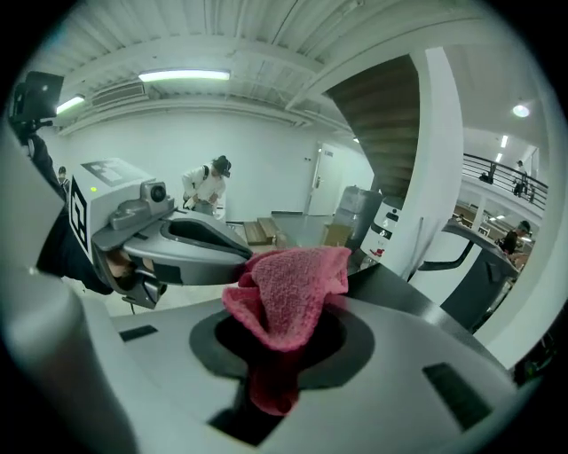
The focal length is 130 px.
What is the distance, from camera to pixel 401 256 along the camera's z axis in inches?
34.47

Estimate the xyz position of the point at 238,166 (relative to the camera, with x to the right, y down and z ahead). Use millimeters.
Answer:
(-978, -1311, 2751)

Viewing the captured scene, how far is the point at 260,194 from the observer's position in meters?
3.211

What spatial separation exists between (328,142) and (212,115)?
9.586 feet

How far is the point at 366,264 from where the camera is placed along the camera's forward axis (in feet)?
4.476

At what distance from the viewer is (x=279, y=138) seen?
2.802 meters

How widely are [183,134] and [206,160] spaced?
29.69 inches

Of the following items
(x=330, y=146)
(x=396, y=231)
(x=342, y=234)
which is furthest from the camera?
(x=330, y=146)

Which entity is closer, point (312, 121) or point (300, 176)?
point (312, 121)

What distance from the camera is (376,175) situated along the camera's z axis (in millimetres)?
2419

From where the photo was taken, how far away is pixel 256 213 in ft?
11.073

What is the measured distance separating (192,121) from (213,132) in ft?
1.706

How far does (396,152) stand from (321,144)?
1.969 metres

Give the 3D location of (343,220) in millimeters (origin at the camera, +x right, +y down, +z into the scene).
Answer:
(1102, -90, 2282)

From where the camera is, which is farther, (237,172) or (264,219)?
(264,219)

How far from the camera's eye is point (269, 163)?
2.977m

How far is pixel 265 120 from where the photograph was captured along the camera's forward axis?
8.261 ft

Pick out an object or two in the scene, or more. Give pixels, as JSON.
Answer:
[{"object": "cloth", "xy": [288, 288]}]
